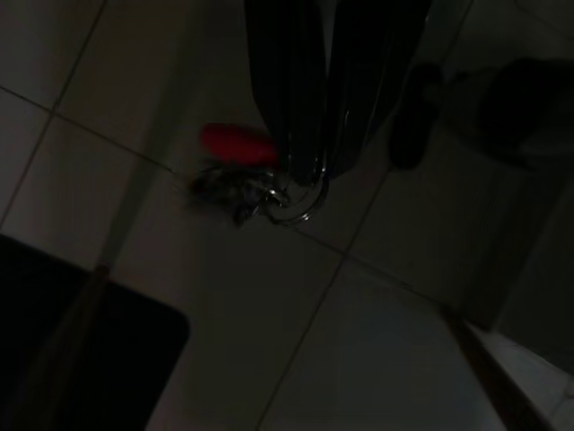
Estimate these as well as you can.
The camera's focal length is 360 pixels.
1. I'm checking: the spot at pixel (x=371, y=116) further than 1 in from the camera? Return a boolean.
True
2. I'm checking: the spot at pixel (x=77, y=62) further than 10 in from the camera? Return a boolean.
True
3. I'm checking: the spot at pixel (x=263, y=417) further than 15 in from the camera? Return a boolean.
True
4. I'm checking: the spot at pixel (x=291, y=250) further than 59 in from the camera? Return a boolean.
False
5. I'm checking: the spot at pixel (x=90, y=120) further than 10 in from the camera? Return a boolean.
True
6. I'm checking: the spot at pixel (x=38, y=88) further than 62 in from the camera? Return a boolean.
False
